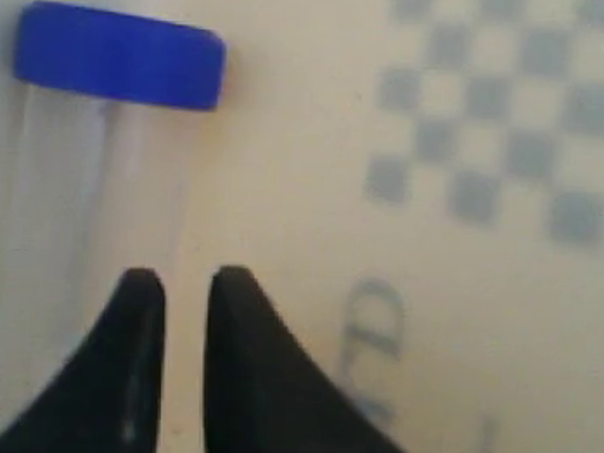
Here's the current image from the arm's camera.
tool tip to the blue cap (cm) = 5.0
